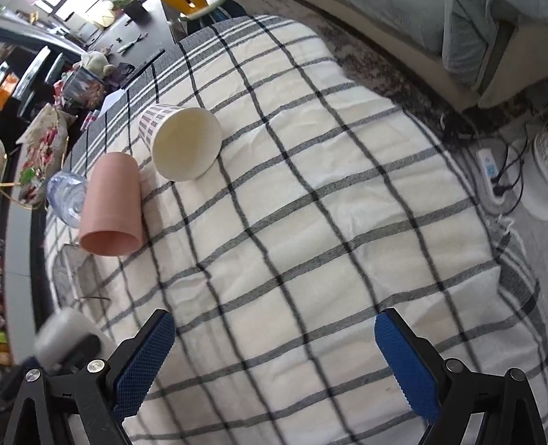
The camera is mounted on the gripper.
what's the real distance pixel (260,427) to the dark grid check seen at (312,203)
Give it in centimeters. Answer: 20.0 centimeters
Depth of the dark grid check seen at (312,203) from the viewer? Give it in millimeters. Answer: 206 millimeters
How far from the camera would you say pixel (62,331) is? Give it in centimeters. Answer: 12.6 centimeters
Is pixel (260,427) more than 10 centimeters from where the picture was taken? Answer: Yes
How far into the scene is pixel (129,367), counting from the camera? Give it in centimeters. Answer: 6.5 centimeters
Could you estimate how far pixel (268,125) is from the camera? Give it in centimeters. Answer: 23.9 centimeters
